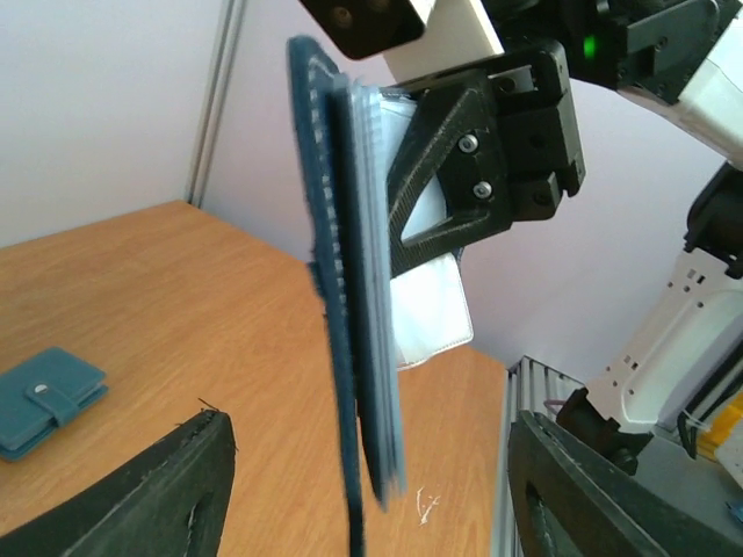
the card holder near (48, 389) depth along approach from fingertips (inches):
9.8
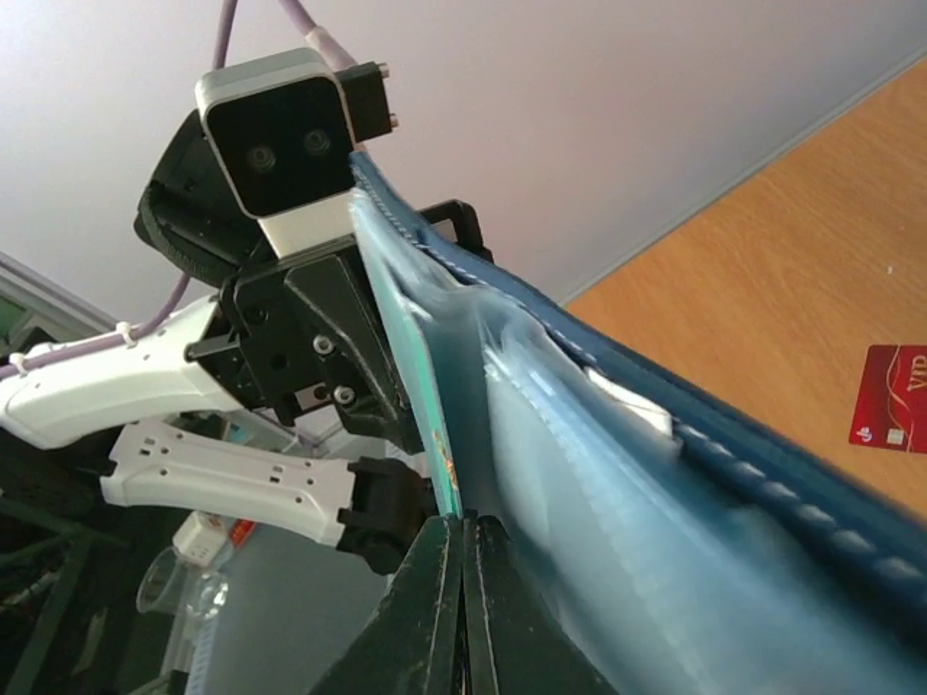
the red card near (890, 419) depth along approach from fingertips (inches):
10.4
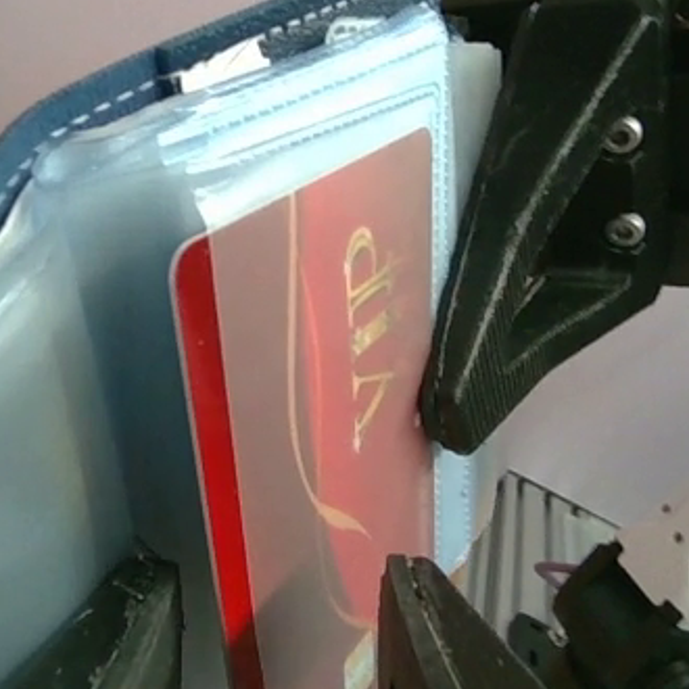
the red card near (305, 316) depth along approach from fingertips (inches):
0.3
